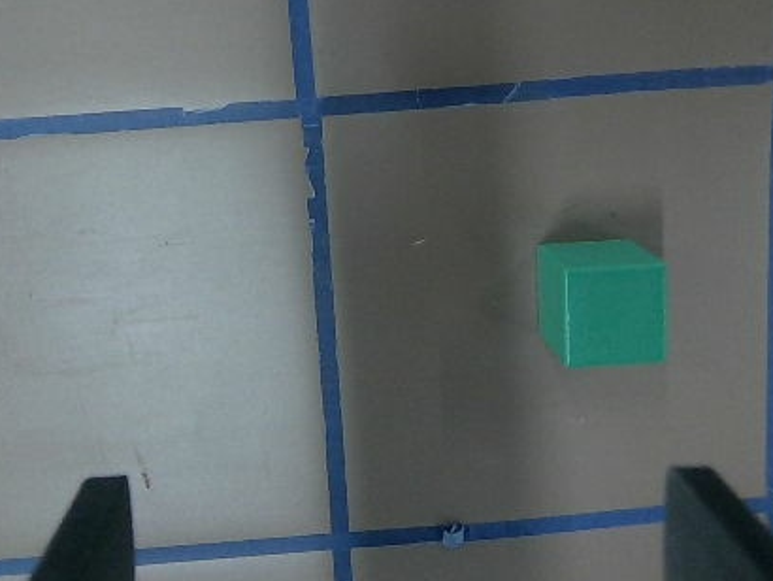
Question: Suppose you drive the end effector forward by 40 cm. Would you still come up short of the green block?
Answer: no

Question: Is my end effector aligned on the green block inside 5 cm?
Answer: no

